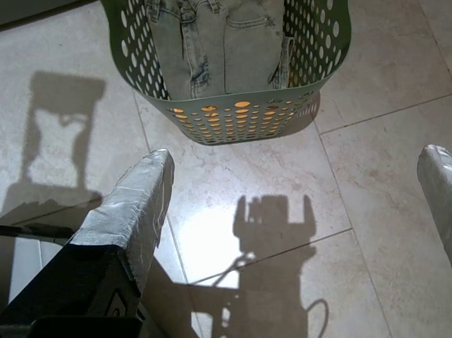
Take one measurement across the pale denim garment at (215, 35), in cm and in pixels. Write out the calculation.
Actual size ≈ 22.0 cm
Endpoints: (155, 43), (282, 28)
Size in pixels = sqrt((282 - 155)^2 + (43 - 28)^2) = 128 px
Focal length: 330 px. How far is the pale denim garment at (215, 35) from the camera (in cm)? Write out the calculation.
Depth = focal length * actual size / size in pixels = 330 * 22.0 / 128 = 56.7 cm
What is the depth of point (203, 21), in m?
0.55
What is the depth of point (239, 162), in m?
0.68
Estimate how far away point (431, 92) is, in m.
0.75
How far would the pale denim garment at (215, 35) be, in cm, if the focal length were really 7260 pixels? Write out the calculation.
Depth = focal length * actual size / size in pixels = 7260 * 22.0 / 128 = 1247.8 cm
